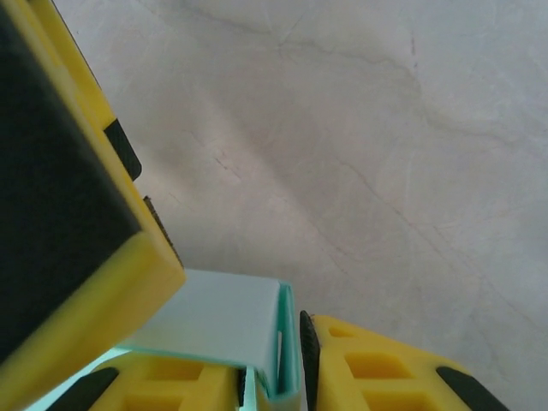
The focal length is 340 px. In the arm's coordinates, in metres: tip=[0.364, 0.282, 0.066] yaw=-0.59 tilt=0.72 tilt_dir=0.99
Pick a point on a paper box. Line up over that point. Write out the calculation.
Paper box: pixel (224, 318)
Going straight down, the gripper lands at: (275, 333)
Error right in the image ~ -0.012 m
Error up in the image ~ 0.005 m
Image right, in the arm's axes = (cos(yaw), sin(yaw)) = (cos(-0.59), sin(-0.59)) = (0.831, -0.556)
Image up, in the arm's axes = (-sin(yaw), cos(yaw)) = (0.556, 0.831)
Move = error right * image right + error up * image up = -0.012 * (0.831, -0.556) + 0.005 * (0.556, 0.831) = (-0.007, 0.011) m
New position = tip + move = (0.364, 0.282) + (-0.007, 0.011) = (0.357, 0.293) m
Length of the move = sqrt((-0.007)**2 + 0.011**2) = 0.013 m
Lined up before moving (within 0.02 m)? 0.013 < 0.02, so yes
